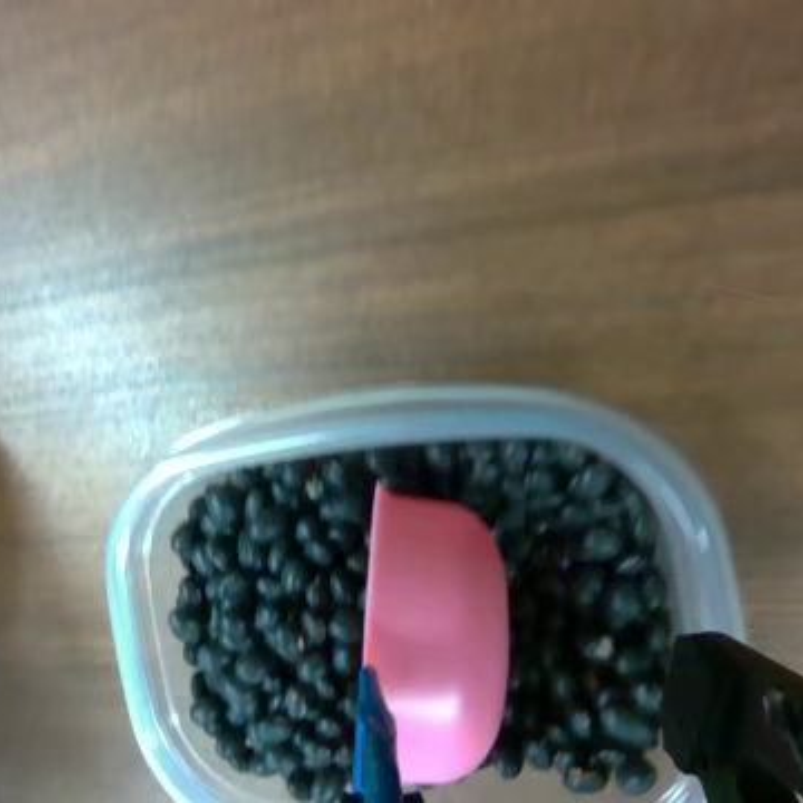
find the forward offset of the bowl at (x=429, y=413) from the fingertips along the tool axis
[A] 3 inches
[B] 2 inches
A

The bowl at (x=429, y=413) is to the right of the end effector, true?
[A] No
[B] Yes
B

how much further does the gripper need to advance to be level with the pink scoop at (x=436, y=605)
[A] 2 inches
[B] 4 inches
A

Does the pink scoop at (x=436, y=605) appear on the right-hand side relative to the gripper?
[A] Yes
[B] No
A

